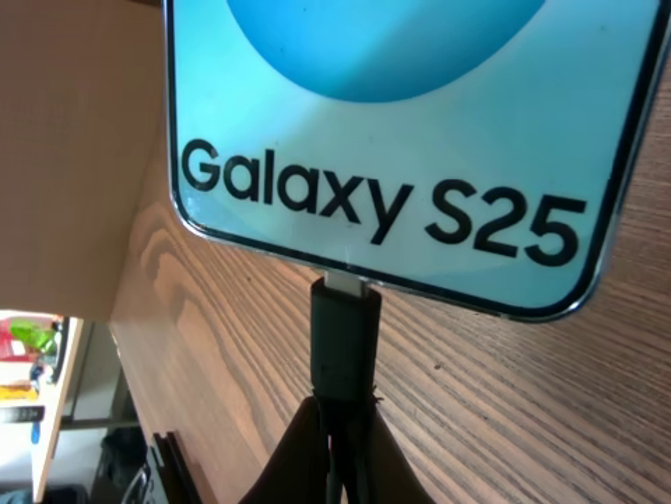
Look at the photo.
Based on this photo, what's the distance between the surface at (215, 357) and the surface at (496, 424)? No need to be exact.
265 mm
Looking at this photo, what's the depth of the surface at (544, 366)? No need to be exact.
157 mm
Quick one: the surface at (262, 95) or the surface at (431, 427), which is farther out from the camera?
the surface at (431, 427)
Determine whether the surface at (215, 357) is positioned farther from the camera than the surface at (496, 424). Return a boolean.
true
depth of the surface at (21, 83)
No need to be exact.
554 mm
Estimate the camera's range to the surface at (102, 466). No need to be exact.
2037 mm
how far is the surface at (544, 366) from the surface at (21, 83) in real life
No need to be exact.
655 mm
